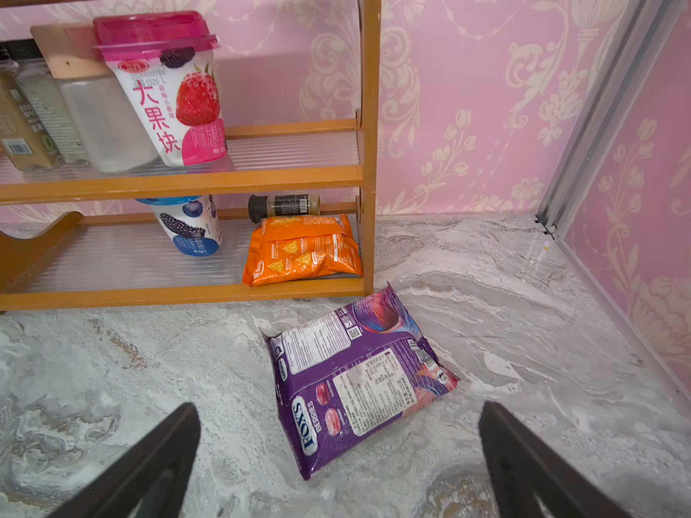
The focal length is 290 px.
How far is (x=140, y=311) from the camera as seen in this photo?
35.8 cm

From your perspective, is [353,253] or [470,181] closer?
[353,253]

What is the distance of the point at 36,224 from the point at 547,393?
0.83 meters

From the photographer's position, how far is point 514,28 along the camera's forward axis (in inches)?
14.19

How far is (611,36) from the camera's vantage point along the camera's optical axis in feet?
1.19

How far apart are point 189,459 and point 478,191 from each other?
513 millimetres

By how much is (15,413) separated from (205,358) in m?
0.18

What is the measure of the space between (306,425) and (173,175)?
0.24 m

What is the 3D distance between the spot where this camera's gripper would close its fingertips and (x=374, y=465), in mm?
175

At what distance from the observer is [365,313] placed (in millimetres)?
307

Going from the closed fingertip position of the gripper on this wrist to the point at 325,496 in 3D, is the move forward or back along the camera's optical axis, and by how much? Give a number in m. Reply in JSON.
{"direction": "forward", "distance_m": 0.125}

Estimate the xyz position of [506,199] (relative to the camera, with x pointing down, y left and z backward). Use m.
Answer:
(-0.095, -0.273, -0.503)

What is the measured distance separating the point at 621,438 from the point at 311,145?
1.222ft

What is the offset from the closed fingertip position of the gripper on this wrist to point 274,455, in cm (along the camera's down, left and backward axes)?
(10.2, 5.6, -14.5)

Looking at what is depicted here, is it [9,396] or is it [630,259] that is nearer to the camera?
[9,396]

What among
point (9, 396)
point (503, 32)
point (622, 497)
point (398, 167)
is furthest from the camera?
point (398, 167)

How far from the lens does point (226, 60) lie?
0.37m

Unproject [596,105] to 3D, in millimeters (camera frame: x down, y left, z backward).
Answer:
(-192, -334, -395)

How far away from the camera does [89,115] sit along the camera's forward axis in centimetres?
25.7

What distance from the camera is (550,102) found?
0.41 meters

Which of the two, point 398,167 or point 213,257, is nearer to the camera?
point 213,257

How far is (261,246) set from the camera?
36.8 centimetres

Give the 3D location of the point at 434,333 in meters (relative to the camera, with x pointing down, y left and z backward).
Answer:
(0.076, -0.097, -0.322)

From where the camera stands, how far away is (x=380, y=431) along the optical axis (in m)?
0.25

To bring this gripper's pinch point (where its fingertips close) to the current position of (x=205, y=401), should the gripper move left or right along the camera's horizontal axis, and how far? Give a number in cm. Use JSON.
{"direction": "left", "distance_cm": 13.1}

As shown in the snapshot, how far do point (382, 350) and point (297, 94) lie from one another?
0.33m

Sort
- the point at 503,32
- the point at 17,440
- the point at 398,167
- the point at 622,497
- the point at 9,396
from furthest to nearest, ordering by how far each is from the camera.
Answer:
the point at 398,167
the point at 503,32
the point at 9,396
the point at 17,440
the point at 622,497
